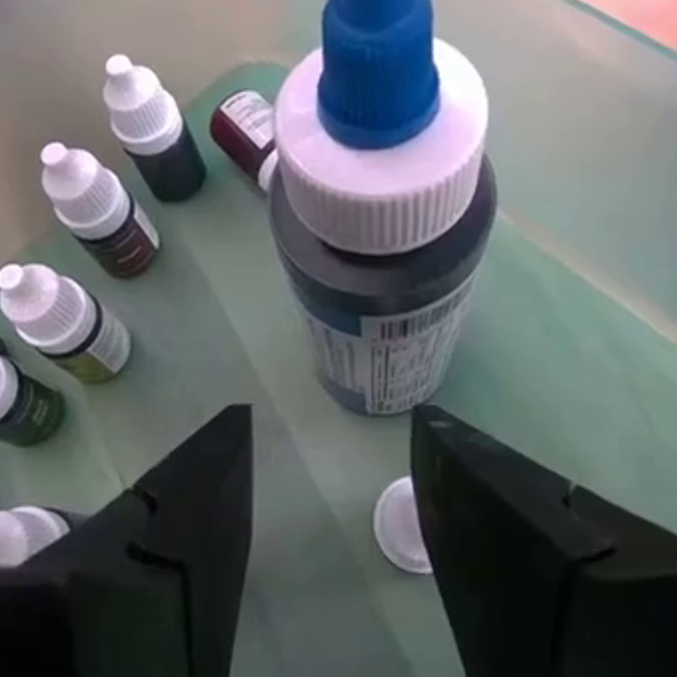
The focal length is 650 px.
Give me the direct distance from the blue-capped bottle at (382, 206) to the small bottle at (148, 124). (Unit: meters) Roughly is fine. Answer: roughly 0.10 m
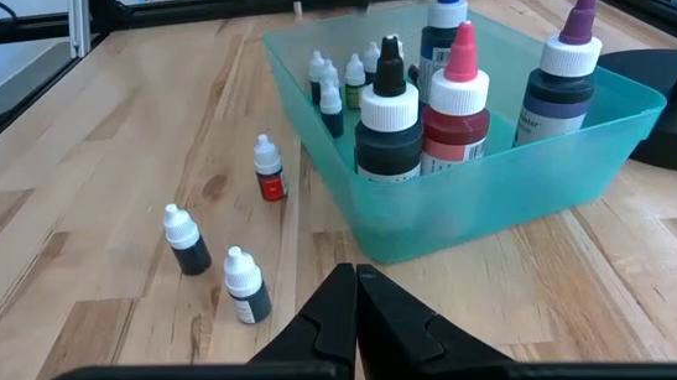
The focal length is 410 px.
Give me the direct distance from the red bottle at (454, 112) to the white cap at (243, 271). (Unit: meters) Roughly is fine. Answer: roughly 0.13 m
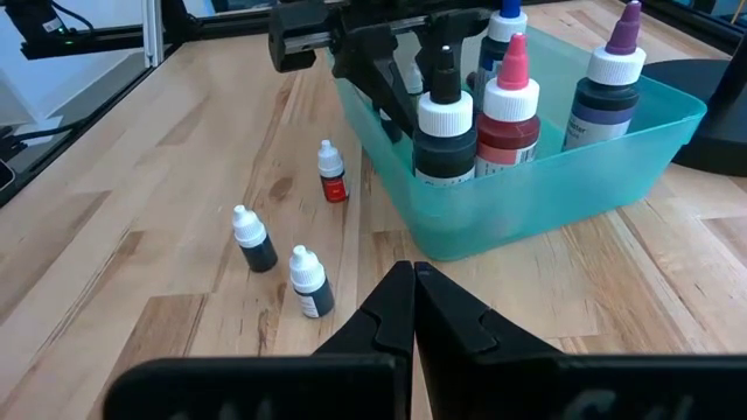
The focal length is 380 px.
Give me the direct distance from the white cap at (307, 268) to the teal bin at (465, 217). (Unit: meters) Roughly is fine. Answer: roughly 0.09 m
